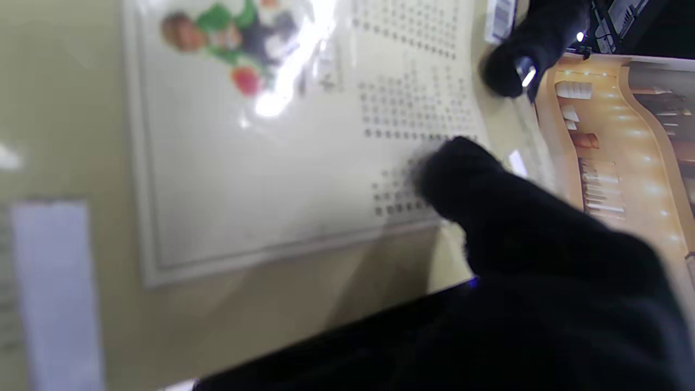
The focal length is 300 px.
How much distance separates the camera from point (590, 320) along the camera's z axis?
4.7 cm

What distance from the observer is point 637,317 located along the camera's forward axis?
0.045 metres
